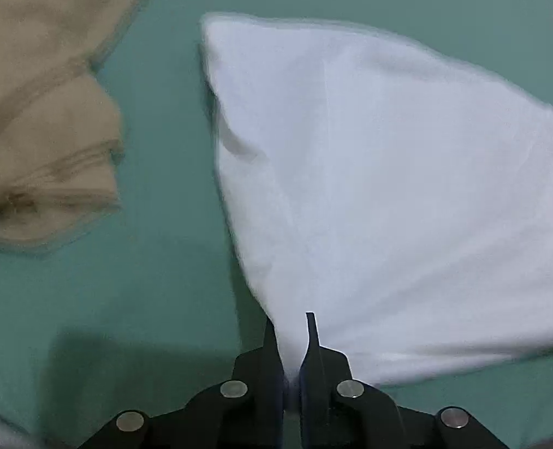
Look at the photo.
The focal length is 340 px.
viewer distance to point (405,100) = 176 mm
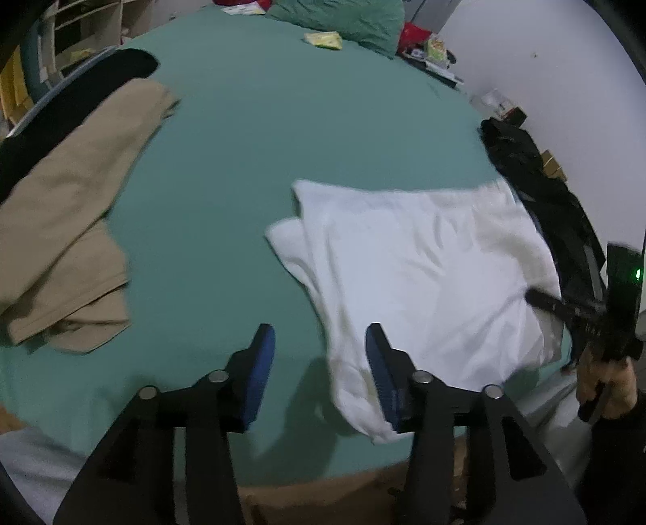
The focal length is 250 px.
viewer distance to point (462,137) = 528 mm
